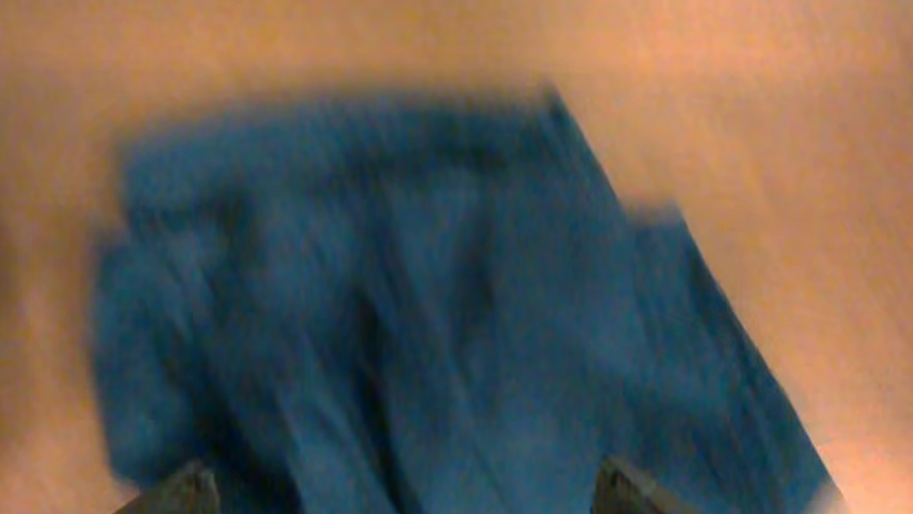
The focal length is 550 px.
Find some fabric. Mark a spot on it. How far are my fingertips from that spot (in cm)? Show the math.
Where the fingertips would meet: pixel (404, 486), depth ≈ 9.5 cm
Fabric: pixel (401, 326), depth ≈ 29.4 cm
Ahead = object depth - fingertip depth = 29.4 - 9.5 = 19.9 cm
Right of the fingertips ≈ -0.3 cm
Down from the fingertips ≈ -1.6 cm
Total distance = sqrt(ahead^2 + right^2 + down^2) = sqrt(19.9^2 + (-0.3)^2 + (-1.6)^2) = 20.0 cm
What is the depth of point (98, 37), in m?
0.316
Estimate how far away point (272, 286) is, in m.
0.289
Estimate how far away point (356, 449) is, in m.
0.268
